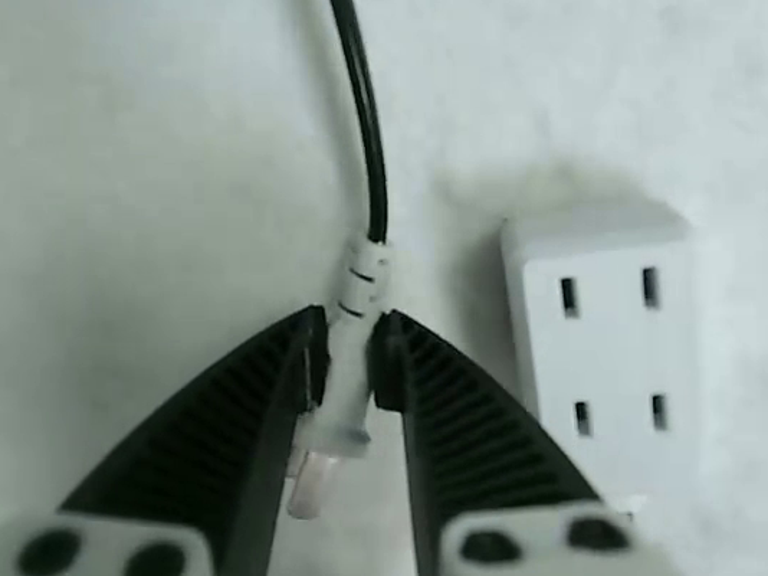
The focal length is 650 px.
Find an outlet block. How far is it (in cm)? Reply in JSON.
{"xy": [601, 339], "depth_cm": 10.1}
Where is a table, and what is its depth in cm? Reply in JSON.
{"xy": [78, 123], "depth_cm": 13.0}
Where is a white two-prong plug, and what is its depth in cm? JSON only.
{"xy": [344, 403], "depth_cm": 12.8}
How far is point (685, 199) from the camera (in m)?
0.115
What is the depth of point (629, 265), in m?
0.096
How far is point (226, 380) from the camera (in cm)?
10.7
